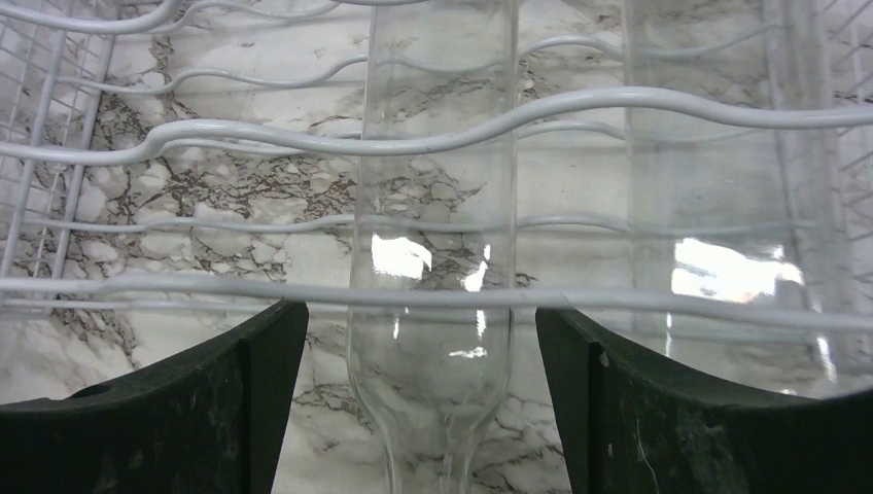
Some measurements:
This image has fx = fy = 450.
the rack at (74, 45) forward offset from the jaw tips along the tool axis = 0.200 metres
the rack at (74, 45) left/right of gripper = Left
